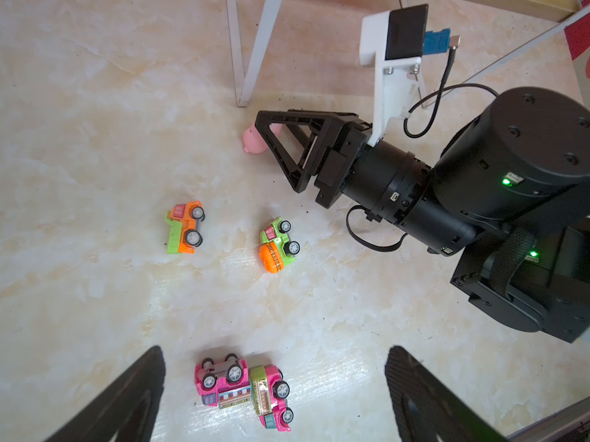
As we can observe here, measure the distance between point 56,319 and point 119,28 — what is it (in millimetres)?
278

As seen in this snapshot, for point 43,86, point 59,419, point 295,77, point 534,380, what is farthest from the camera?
point 534,380

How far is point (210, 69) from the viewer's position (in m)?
0.278

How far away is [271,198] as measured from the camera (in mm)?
283

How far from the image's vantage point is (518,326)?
0.659ft

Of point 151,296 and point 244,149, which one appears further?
point 244,149

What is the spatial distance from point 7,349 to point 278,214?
0.256 meters

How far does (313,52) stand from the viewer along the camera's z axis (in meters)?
0.333

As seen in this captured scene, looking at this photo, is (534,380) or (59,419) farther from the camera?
(534,380)

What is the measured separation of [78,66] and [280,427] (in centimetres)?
37.8

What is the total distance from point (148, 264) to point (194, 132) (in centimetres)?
13.7

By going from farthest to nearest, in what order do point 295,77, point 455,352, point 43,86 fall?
point 455,352, point 295,77, point 43,86

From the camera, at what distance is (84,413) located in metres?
0.060

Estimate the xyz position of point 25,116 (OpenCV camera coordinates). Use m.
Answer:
(-0.249, -0.090, 0.209)

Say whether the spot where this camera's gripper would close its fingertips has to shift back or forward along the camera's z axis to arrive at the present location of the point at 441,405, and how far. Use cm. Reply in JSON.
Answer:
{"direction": "back", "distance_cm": 2.5}

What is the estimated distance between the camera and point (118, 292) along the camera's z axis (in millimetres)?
218

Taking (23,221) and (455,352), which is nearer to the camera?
(23,221)

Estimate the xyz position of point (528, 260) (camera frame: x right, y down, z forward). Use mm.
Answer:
(164, 26, 188)

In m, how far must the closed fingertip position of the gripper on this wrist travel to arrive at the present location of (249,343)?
0.178

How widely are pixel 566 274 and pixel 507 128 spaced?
0.110 m

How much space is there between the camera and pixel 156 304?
8.98 inches

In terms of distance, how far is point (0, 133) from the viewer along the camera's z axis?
20.0 centimetres

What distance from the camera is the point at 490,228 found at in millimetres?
180

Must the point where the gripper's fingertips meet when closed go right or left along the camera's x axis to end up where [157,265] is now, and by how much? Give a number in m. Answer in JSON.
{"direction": "left", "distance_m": 0.126}

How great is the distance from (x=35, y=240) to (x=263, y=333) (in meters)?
0.223

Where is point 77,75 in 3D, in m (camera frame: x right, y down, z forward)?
(-0.217, -0.136, 0.228)

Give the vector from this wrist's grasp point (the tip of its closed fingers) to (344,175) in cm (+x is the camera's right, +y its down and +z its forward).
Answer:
(4.7, -8.4, 10.7)
